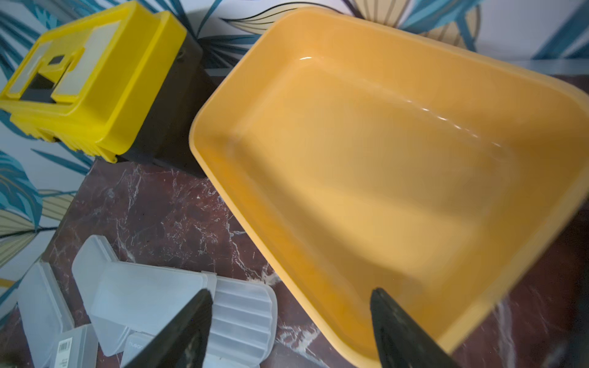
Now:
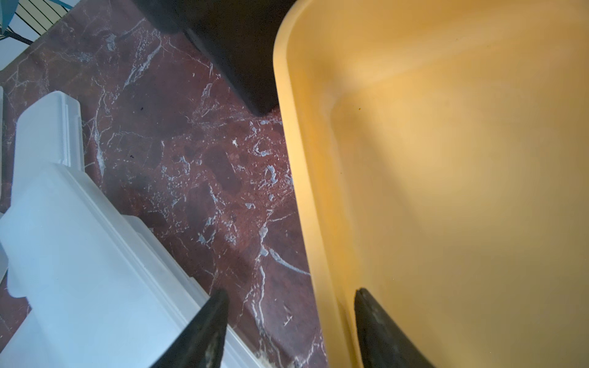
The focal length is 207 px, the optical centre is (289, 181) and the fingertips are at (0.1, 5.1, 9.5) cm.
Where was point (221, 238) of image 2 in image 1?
[210, 244]
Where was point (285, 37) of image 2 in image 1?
[192, 138]
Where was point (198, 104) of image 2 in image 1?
[172, 192]
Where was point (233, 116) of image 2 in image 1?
[192, 186]
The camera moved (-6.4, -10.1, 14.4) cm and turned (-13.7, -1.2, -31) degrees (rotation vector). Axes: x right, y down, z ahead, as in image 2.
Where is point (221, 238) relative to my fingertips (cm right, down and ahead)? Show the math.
Match in image 1: (210, 244)
Lens distortion: small
With the camera's turn undone = (210, 244) rotated by (13.7, 1.2, 31) degrees = (208, 148)
Shift in y = 148 - 238 = -90 px
Pixels from centre = 148 - 181 = -33 px
Depth = (focal length * move down - pixels from centre * move ahead) / shift = (207 * (-10.1) - (-33) * 14.4) / (-90) = (-2090.7 - (-475.2)) / (-90) = -1615.5 / (-90) = 17.9 cm
Right of the camera: about -5.9 cm
Down from the camera: about 4.7 cm
From the fingertips = (right, down, depth) - fingertips = (-5.9, 4.7, 17.9) - (0.1, 5.1, 9.5) = (-6.0, -0.4, 8.4) cm
Between the fingers? no
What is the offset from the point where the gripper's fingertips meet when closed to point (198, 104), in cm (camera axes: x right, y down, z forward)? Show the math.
Match in image 1: (172, 192)
Lens distortion: small, but non-square pixels can throw off triangulation
Depth: about 21.8 cm
Right of the camera: about -9.6 cm
Down from the camera: about -7.6 cm
From the fingertips = (right, down, depth) - fingertips = (-9.6, -7.6, 21.8) - (0.1, 5.1, 9.5) = (-9.7, -12.7, 12.3) cm
Between the fingers? no
